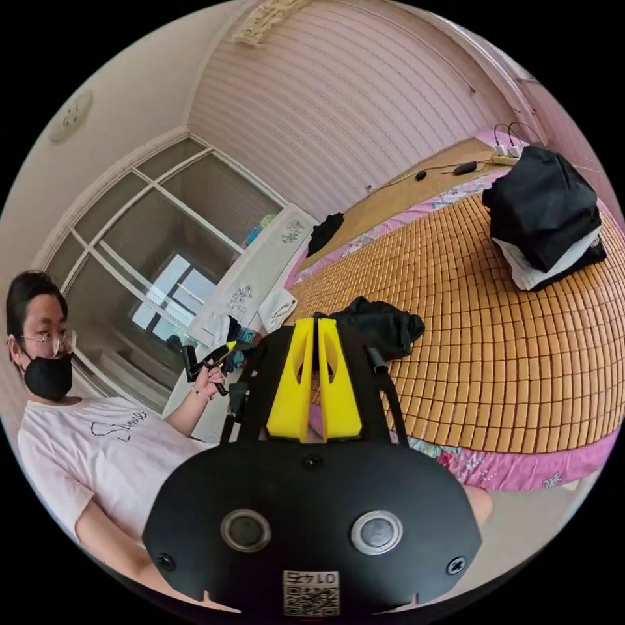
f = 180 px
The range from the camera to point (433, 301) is 0.441 m.
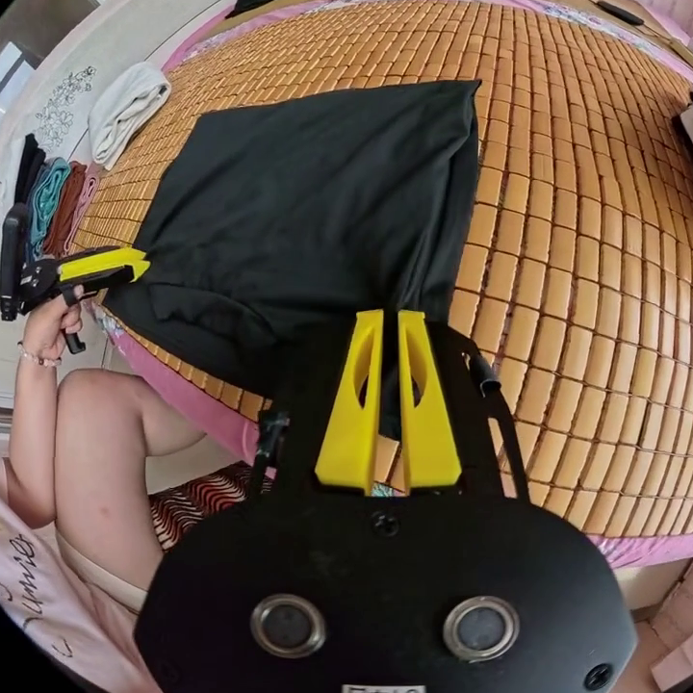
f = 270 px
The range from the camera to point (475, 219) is 0.190 m.
